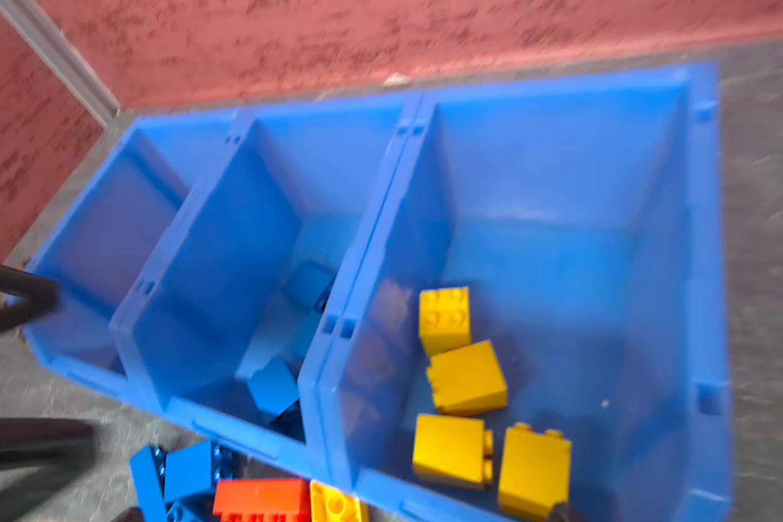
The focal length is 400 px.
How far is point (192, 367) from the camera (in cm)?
30.5
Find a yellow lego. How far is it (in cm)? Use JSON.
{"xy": [340, 521], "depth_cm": 25.2}
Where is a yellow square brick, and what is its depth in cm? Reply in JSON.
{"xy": [444, 306], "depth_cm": 26.9}
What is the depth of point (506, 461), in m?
0.220
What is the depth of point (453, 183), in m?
0.307
